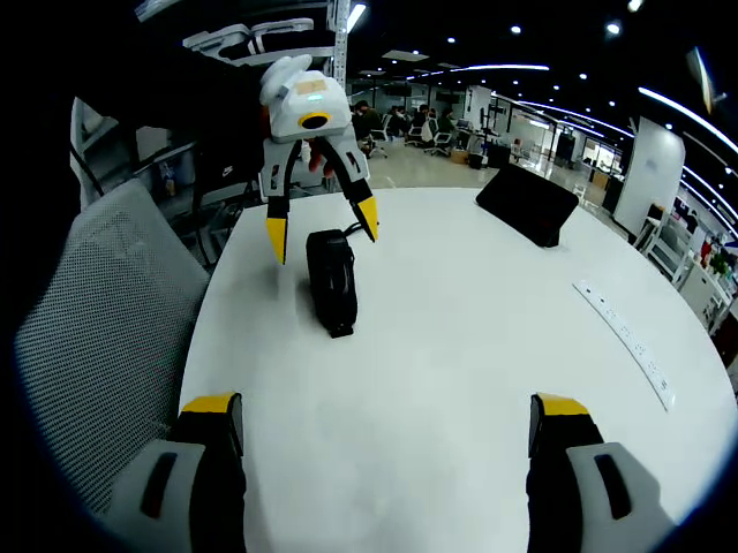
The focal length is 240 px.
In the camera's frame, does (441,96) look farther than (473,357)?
Yes

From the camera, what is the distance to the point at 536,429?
0.074m

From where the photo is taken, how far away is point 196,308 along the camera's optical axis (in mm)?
278

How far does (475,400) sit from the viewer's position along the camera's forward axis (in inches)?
7.64

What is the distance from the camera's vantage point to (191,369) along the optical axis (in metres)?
0.198

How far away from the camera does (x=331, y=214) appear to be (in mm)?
479

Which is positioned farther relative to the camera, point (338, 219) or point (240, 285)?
point (338, 219)

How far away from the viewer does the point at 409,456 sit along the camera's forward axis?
0.157 meters

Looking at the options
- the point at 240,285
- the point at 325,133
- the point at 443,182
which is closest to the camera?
the point at 325,133

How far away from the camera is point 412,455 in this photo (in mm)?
158

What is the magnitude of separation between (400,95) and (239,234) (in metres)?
6.499

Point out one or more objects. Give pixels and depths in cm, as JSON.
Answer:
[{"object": "tape measure", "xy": [332, 280], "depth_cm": 23.1}]

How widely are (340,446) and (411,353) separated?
4.50 inches

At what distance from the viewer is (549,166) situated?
4.138 metres

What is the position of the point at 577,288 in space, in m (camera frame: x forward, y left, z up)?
(0.322, -0.345, -0.010)

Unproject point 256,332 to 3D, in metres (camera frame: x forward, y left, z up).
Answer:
(0.247, 0.137, -0.056)

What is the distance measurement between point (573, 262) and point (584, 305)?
0.473 ft

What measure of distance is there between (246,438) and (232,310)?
167 mm
